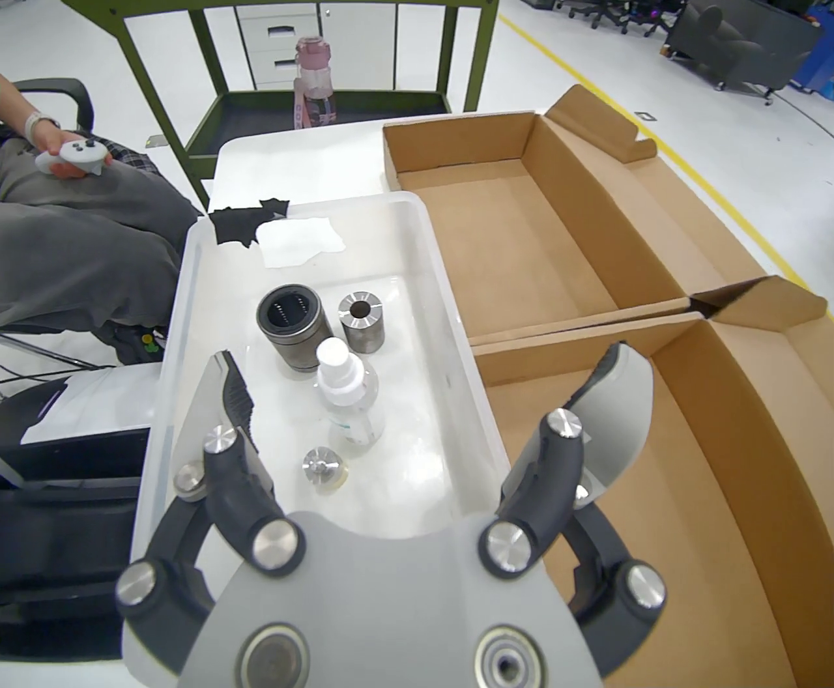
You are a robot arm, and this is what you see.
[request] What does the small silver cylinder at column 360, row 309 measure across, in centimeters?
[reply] About 3.4 centimeters, judging by the image.
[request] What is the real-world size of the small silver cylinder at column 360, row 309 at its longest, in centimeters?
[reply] Looks like 5.8 centimeters.
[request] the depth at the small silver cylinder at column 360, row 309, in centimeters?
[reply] About 27.7 centimeters.
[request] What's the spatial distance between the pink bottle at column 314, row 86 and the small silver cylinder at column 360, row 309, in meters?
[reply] ~0.747 meters
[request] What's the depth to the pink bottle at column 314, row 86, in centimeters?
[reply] The pink bottle at column 314, row 86 sits about 72.4 centimeters away.
